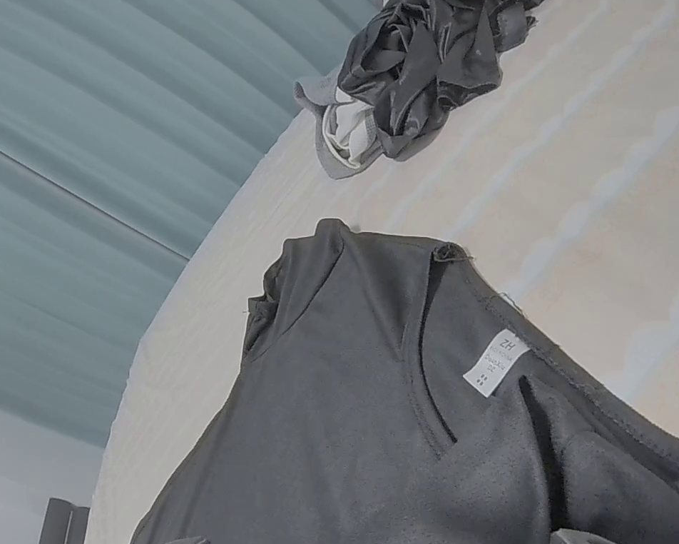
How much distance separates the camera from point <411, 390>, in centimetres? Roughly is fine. About 19 cm from the camera.
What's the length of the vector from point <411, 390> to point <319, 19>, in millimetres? That's roughly 1540 mm.
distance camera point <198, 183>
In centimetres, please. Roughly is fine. It's 153 cm away.
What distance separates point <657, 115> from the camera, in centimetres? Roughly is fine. I'd say 17 cm.
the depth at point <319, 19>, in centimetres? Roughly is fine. 133 cm.
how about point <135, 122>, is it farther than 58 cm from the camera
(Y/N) Y.
